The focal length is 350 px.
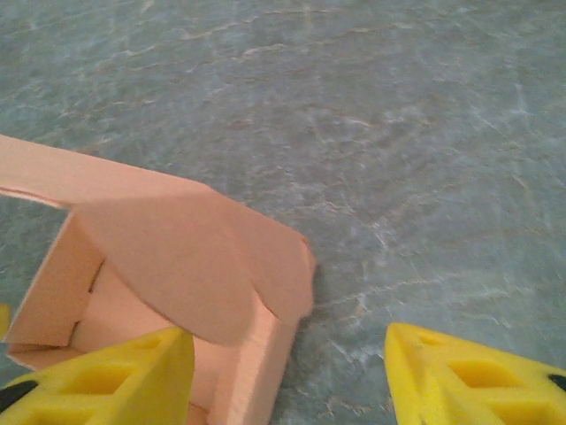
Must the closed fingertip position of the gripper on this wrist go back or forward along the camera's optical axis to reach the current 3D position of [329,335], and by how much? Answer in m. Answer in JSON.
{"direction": "forward", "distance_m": 0.104}

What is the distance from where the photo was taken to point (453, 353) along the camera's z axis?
0.073m

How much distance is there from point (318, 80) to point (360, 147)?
0.222 ft

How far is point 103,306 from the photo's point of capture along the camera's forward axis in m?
0.230

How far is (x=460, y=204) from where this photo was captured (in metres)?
0.207

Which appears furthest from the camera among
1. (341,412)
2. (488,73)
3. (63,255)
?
(488,73)

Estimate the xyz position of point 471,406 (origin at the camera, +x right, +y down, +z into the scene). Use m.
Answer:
(0.030, 0.032, 0.056)

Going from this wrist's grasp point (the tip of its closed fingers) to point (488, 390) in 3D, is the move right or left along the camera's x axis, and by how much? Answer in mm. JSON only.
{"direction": "right", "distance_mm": 35}

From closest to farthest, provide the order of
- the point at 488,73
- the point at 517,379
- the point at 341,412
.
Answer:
the point at 517,379 < the point at 341,412 < the point at 488,73

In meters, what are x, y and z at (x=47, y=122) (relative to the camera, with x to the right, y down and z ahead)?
(-0.217, -0.079, 0.311)

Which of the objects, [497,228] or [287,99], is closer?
[497,228]

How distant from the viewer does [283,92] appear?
0.871ft

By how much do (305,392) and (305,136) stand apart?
0.163 meters

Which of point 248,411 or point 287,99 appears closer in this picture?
point 248,411

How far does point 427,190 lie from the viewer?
21.4cm

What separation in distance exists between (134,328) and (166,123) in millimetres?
157

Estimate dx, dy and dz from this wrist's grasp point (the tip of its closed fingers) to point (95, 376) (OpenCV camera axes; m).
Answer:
(-0.040, 0.000, -0.022)

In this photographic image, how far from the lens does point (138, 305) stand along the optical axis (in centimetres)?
22.7

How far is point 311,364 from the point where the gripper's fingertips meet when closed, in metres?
0.113

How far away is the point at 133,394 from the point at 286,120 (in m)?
0.220

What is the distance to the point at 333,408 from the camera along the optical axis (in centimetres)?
18.3

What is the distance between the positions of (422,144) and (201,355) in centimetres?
19.2

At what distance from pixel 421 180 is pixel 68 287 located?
0.235m

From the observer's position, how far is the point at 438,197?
0.212 meters

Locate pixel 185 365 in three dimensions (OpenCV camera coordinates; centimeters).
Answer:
(-2.6, 4.0, 8.8)

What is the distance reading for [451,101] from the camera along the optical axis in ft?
0.764

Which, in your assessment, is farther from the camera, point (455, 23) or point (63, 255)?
point (455, 23)
